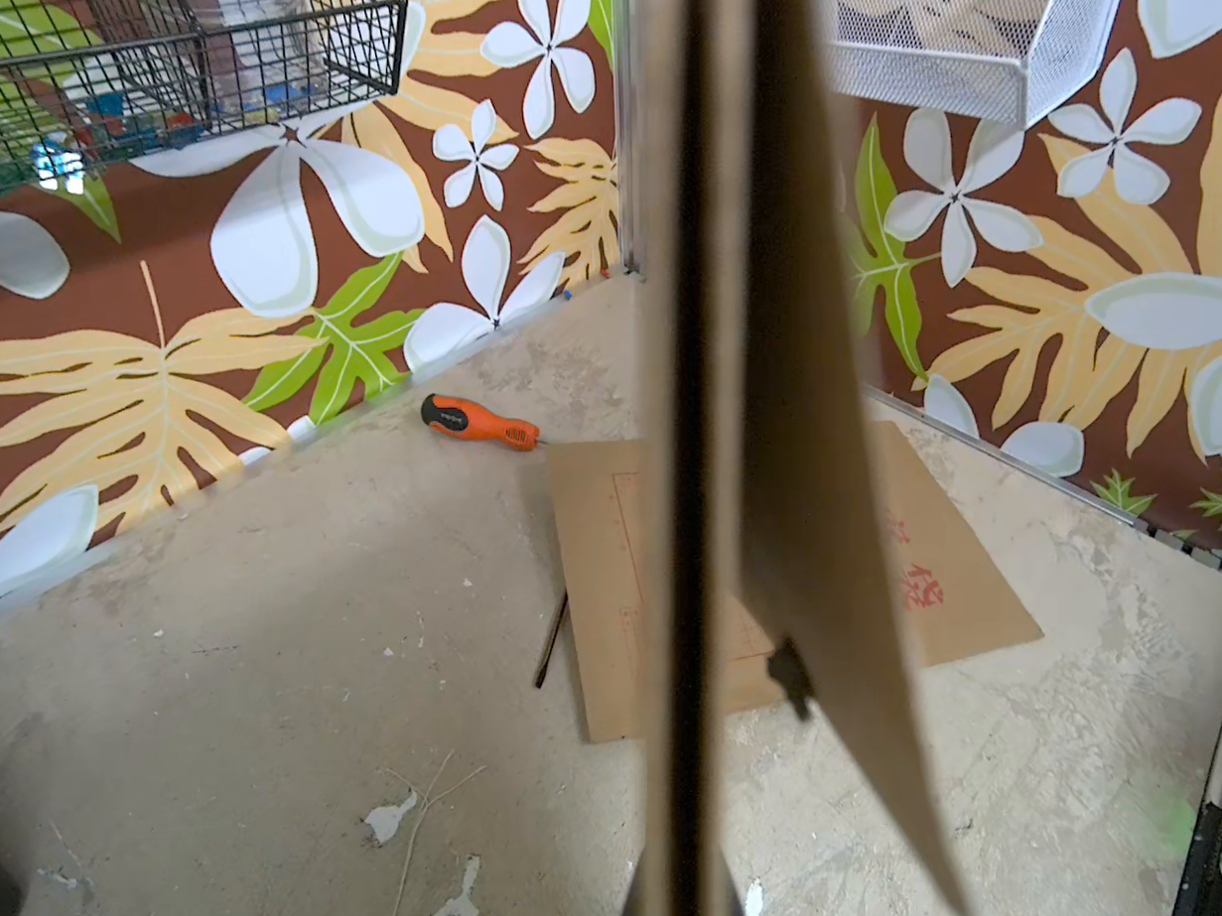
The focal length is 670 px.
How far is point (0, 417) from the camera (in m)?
0.464
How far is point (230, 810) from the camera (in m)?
0.394
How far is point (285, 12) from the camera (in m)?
0.462
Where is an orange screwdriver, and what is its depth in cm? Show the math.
Pixel: (459, 417)
Opposite edges: (421, 408), (537, 437)
Apparent size = √((537 - 421)² + (437 - 408)²) = 120 px
Real size ≈ 10.7 cm
Depth = focal length · real size / apparent size = 670 · 10.7 / 120 = 59.7 cm
